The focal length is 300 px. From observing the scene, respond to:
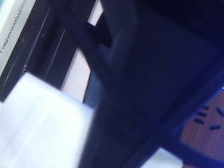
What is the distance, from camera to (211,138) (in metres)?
0.237

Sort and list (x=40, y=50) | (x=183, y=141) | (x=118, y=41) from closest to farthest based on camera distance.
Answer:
1. (x=118, y=41)
2. (x=183, y=141)
3. (x=40, y=50)

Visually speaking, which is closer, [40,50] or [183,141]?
[183,141]

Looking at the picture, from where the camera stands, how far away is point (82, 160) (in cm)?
9.6

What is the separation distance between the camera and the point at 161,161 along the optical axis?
107 millimetres

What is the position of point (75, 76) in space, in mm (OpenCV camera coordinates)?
(-38, -8, 330)

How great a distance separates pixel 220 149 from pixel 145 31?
0.167 m

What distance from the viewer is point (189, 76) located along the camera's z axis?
10.1 centimetres

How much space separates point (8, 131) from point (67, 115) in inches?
0.73

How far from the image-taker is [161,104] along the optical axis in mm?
100

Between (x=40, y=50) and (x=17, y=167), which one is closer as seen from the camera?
(x=17, y=167)

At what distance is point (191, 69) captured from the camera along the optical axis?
3.97 inches

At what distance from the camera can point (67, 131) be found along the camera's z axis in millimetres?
102

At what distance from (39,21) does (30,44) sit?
2.4 cm

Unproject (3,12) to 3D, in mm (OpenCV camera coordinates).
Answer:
(-97, -65, 290)

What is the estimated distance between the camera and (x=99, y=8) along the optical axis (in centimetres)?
34.0

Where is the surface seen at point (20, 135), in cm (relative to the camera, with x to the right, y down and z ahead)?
(-2.9, 1.6, 10.1)

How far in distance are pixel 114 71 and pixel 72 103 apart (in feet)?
0.069

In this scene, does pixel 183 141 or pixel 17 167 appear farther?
pixel 183 141

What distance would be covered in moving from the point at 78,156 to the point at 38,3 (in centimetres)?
23.8

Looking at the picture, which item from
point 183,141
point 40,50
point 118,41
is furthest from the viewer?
point 40,50

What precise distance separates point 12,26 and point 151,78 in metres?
0.227

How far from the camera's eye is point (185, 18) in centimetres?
9.8
